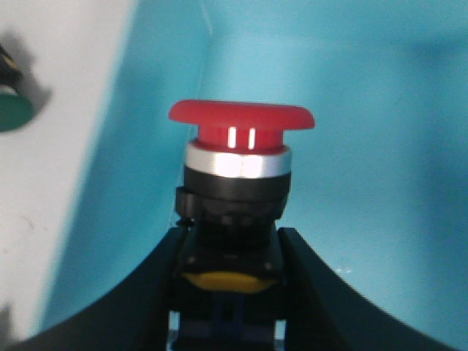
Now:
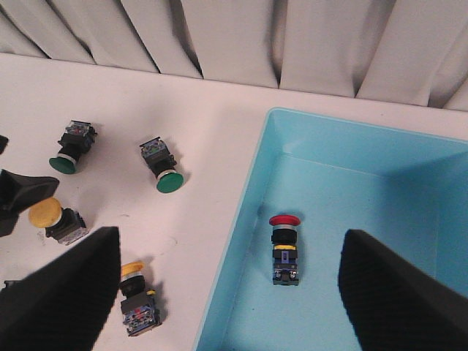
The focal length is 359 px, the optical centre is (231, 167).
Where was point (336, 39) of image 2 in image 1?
out of view
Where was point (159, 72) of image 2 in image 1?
out of view
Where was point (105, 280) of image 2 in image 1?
on the gripper
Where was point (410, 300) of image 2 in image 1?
on the gripper
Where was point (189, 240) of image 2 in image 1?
[55, 219]
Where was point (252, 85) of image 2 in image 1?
out of view
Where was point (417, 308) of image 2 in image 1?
on the gripper
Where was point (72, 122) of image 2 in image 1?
out of view
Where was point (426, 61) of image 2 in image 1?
out of view
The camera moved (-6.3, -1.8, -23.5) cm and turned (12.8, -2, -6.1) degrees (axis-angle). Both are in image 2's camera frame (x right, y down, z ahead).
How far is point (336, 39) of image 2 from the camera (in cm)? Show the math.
Match in image 1: out of view, so can't triangulate
Depth ≈ 44.8 cm
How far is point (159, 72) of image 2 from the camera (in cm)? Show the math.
Match in image 1: out of view, so can't triangulate
Depth ≈ 62.3 cm
